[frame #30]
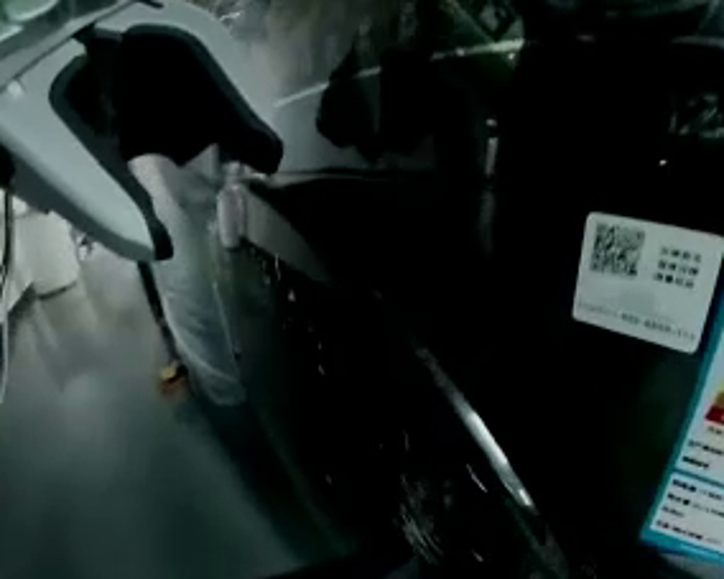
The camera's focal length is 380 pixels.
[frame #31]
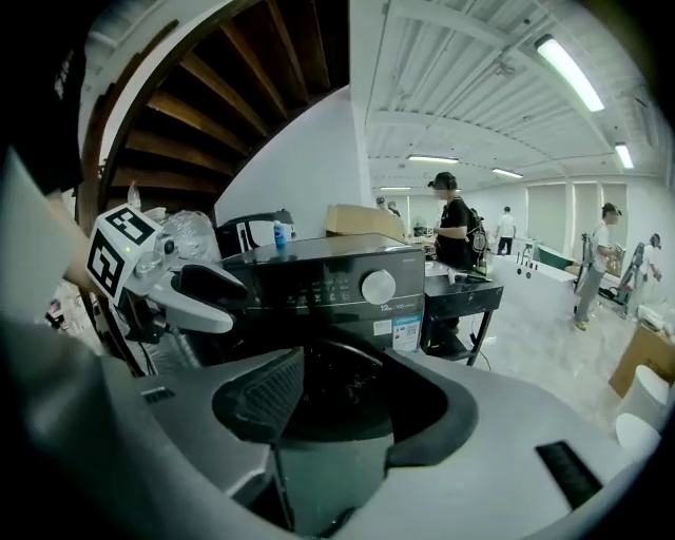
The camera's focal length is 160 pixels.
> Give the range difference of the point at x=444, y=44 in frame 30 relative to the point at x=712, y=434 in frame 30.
~58 mm
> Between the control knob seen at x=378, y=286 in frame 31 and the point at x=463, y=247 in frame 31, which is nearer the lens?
the control knob seen at x=378, y=286 in frame 31
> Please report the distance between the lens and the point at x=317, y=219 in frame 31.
~1623 mm
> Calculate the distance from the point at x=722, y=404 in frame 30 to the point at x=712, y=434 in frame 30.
~11 mm
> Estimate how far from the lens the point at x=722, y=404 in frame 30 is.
~70 mm
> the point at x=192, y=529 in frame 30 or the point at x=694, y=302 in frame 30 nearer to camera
the point at x=694, y=302 in frame 30
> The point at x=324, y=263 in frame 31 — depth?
~294 mm
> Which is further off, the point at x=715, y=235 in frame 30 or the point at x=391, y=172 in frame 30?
the point at x=391, y=172 in frame 30
